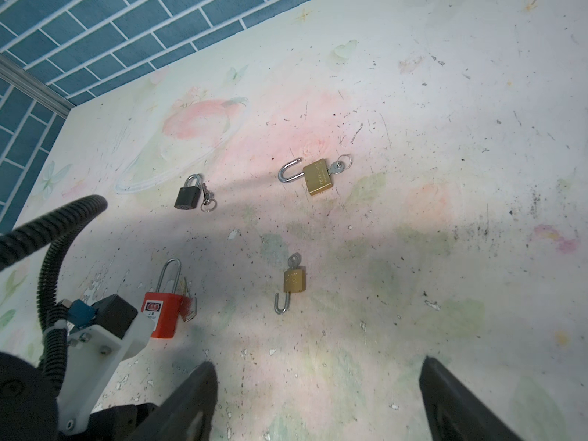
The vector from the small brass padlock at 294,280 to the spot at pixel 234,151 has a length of 215mm.
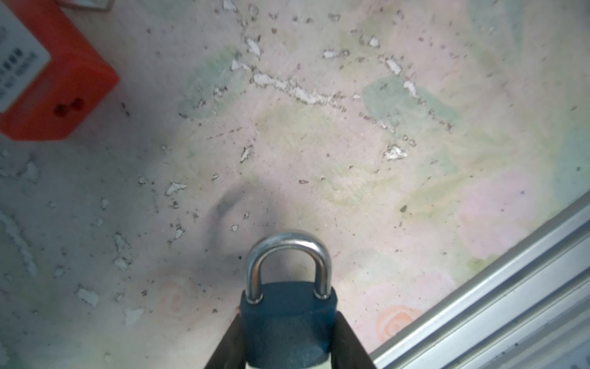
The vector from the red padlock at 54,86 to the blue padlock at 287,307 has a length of 108mm.
